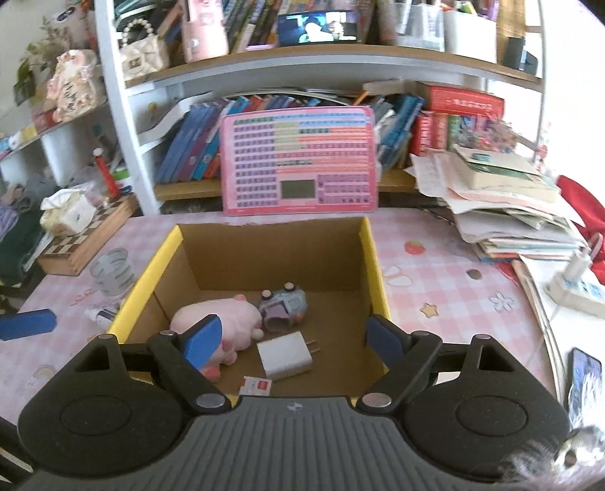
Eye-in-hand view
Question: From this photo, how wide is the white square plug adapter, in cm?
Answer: 5.1

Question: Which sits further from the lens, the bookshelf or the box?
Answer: bookshelf

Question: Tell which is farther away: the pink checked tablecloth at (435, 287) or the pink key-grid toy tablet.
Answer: pink key-grid toy tablet

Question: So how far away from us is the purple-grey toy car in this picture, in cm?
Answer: 32.2

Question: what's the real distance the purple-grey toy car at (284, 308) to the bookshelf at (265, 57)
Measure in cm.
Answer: 44.5

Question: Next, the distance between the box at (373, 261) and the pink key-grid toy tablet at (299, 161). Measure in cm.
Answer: 34.5

